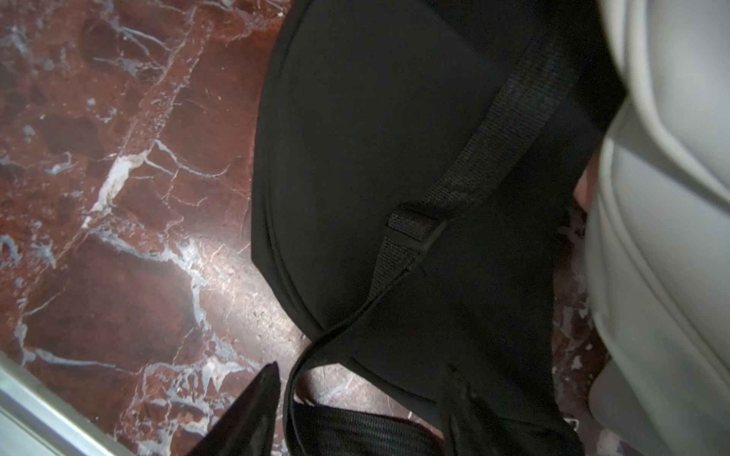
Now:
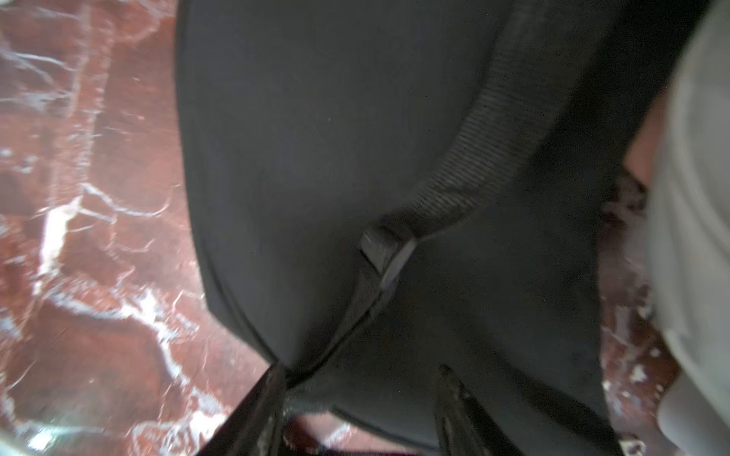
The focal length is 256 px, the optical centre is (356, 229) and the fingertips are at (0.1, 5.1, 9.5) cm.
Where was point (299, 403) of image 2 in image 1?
[317, 362]
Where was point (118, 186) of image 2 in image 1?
[186, 147]
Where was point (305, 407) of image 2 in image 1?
[321, 363]
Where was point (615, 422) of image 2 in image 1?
[558, 401]
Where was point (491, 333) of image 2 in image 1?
[471, 313]
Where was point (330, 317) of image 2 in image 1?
[354, 282]
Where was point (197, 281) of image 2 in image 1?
[238, 238]
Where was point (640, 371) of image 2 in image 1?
[578, 360]
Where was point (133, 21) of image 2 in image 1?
[230, 26]
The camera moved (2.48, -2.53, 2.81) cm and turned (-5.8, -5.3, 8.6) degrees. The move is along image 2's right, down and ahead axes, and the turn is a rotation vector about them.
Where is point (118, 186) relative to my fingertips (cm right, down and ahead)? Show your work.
In image 1: (186, 147)
Lens distortion: small
Corrected for the turn = (186, 147) rotated by (5.8, 5.3, -8.6) degrees = (202, 148)
Parallax in x = 202 - 118 = 84 px
Pixels from centre = 202 - 356 = -154 px
Depth = (focal length * move right - pixels from centre * move ahead) / parallax = (256 * 2.48 - (-154) * 2.81) / 84 = (634.88 - (-432.74)) / 84 = 1067.62 / 84 = 12.7 cm
Right of the camera = (x - centre x) * depth / focal length = (118 - 356) * 12.7 / 256 = -11.8 cm
Down from the camera = (y - centre y) * depth / focal length = (186 - 229) * 12.7 / 256 = -2.1 cm
From the fingertips = (right, down, depth) - fingertips = (-11.8, -2.1, 12.7) - (0.1, 5.1, 9.5) = (-11.9, -7.2, 3.2) cm
If I closed now, would that point be between the fingertips? no
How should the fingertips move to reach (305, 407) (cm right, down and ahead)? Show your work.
In image 1: (321, 363)
Lens distortion: small
Corrected for the turn = (321, 363) rotated by (5.8, 5.3, -8.6) degrees = (363, 333)
Parallax in y = 333 - 407 = -74 px
Pixels from centre = 333 - 229 = 104 px
Depth = (focal length * move down - pixels from centre * move ahead) / parallax = (256 * (-2.53) - 104 * 2.81) / (-74) = (-647.68 - 292.24) / (-74) = -939.92 / (-74) = 12.7 cm
Right of the camera ~ -2.5 cm
Down from the camera ~ 8.2 cm
From the fingertips = (right, down, depth) - fingertips = (-2.5, 8.2, 12.7) - (0.1, 5.1, 9.5) = (-2.6, 3.1, 3.2) cm
If I closed now, would that point be between the fingertips? no
